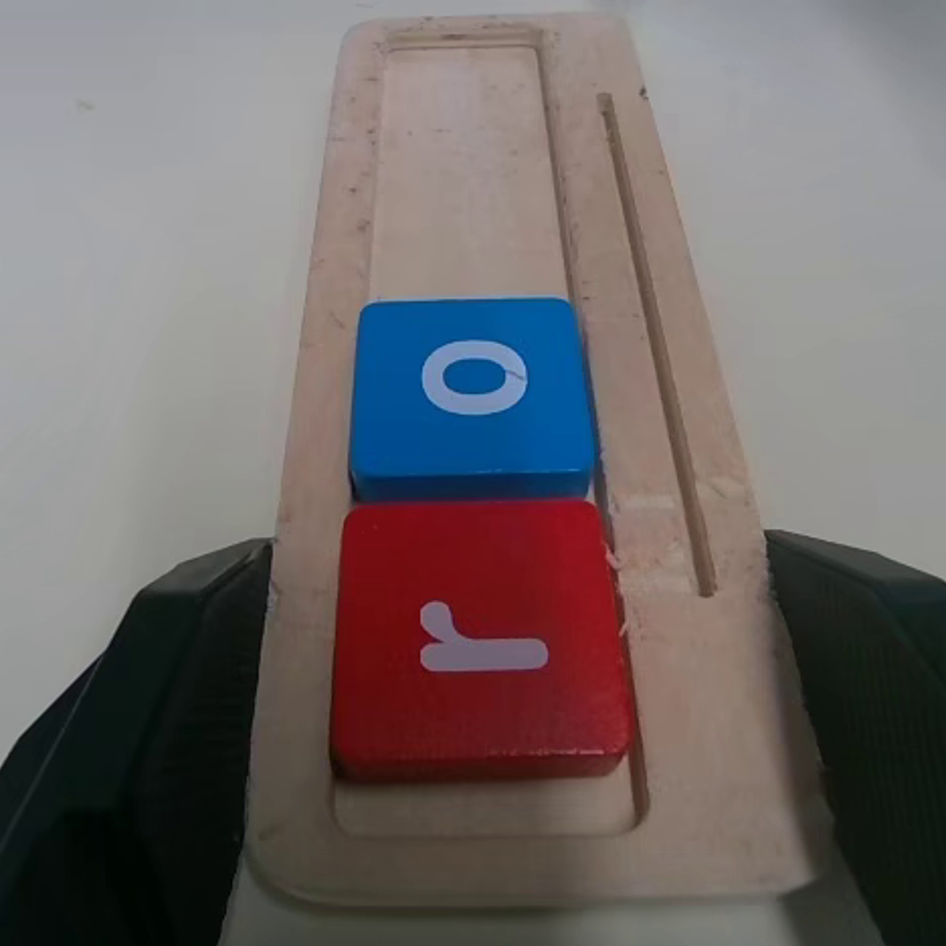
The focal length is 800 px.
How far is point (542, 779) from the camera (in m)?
0.085
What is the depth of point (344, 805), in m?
0.084
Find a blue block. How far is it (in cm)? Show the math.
Pixel: (474, 409)
Edges: (355, 401), (587, 396)
Span in the image = √((587 - 355)² + (401 - 396)²) = 232 px
Actual span ≈ 3.2 cm
Distance = focal length · actual span / span in the image = 800 · 3.2 / 232 = 11.0 cm
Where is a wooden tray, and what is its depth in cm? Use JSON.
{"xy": [496, 162], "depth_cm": 15.0}
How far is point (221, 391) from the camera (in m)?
0.131
